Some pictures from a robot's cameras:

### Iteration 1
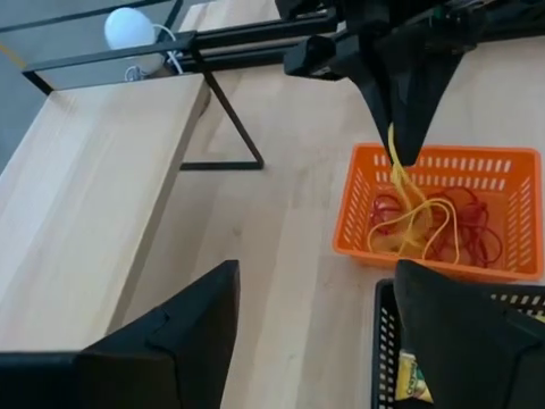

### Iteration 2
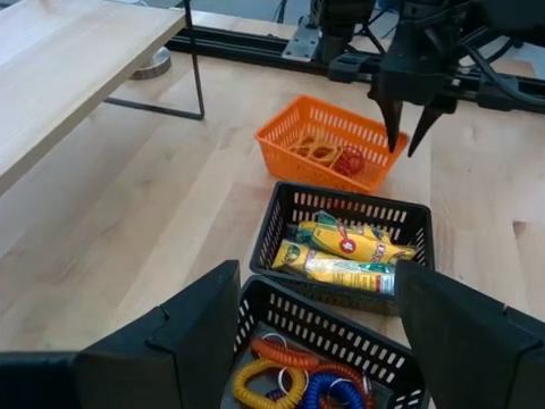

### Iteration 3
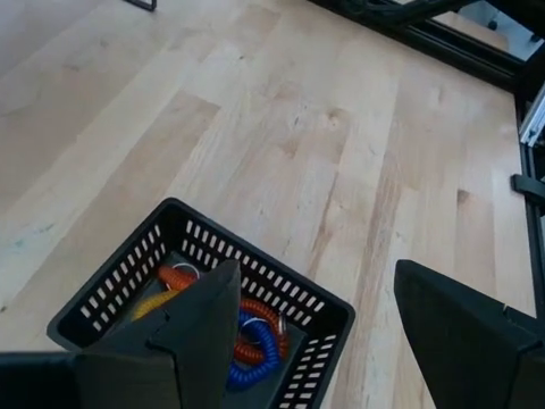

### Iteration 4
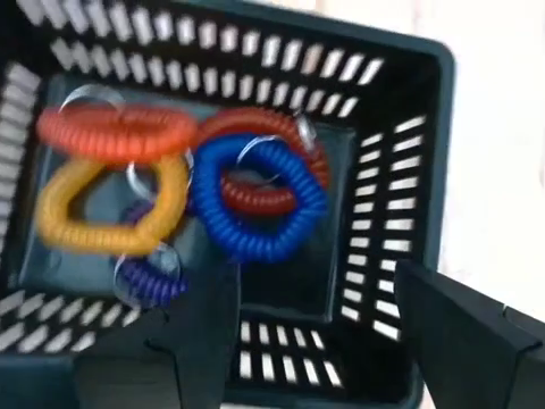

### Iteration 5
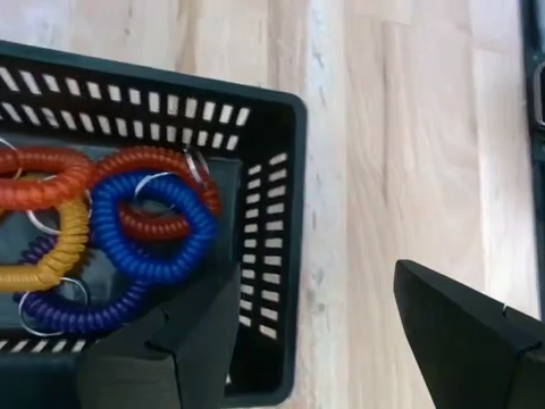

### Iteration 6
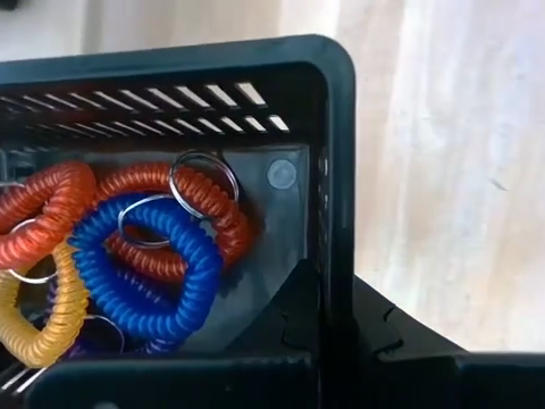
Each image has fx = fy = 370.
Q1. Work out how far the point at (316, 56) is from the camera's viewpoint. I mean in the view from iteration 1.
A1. 26.9 cm

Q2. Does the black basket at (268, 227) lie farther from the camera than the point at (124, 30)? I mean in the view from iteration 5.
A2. no

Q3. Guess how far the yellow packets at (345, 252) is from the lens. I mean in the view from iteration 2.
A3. 33.8 cm

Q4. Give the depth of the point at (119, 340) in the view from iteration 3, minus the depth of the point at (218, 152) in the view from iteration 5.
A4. -11.5 cm

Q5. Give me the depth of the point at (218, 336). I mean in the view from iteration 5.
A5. 8.2 cm

